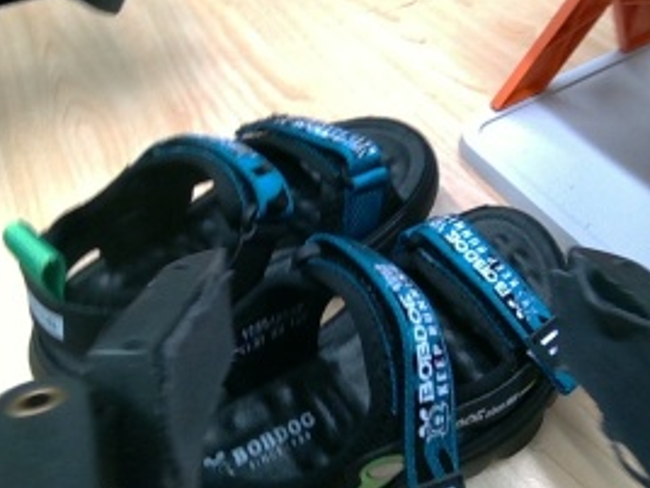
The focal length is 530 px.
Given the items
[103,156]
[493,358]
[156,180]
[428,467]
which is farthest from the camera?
[103,156]

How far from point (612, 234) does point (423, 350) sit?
155mm

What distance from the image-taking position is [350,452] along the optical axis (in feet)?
0.48

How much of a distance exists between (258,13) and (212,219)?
0.23m

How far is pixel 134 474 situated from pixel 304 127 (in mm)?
177

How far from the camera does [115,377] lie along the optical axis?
6.6 centimetres

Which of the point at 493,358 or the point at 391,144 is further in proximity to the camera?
the point at 391,144

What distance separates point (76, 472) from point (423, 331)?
0.337 feet

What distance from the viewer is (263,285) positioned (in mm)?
175

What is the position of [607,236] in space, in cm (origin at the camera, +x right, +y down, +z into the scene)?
(13.4, -0.3, 24.3)

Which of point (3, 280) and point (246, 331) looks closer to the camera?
point (246, 331)

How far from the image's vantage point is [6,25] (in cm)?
39.5

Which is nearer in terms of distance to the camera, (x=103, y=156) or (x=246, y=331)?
(x=246, y=331)

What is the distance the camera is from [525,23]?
371 mm

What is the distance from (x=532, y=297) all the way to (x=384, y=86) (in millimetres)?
201

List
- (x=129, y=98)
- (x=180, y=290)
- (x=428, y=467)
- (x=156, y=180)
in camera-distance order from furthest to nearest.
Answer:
1. (x=129, y=98)
2. (x=156, y=180)
3. (x=428, y=467)
4. (x=180, y=290)

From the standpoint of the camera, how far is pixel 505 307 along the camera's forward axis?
0.554ft

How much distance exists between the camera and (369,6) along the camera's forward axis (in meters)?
0.39

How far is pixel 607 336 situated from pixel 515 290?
9.5 cm

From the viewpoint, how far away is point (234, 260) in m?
0.18

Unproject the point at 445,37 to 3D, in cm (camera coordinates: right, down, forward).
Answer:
(8.4, -14.4, 36.4)

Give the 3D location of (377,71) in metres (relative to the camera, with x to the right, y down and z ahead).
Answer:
(0.034, -0.112, 0.342)

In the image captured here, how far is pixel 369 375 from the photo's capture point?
0.482 feet
